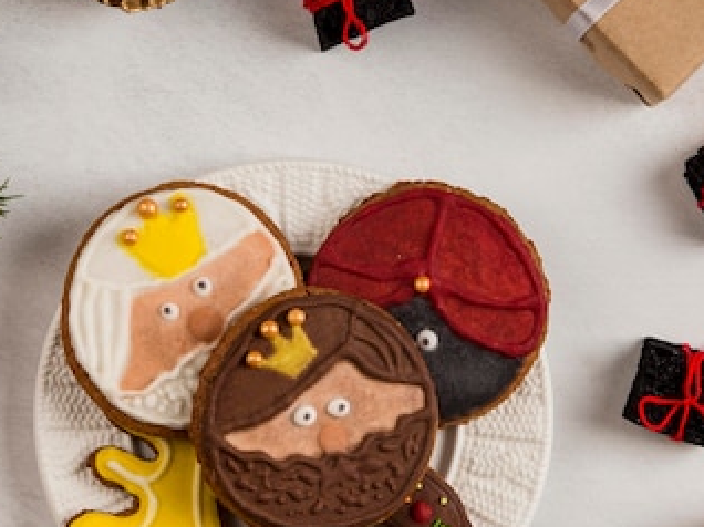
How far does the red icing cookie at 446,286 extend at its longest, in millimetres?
87 mm

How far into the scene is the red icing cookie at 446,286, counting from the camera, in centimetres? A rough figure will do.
73 cm

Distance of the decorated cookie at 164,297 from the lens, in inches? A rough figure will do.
29 in

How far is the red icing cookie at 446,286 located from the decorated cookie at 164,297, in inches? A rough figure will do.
4 in

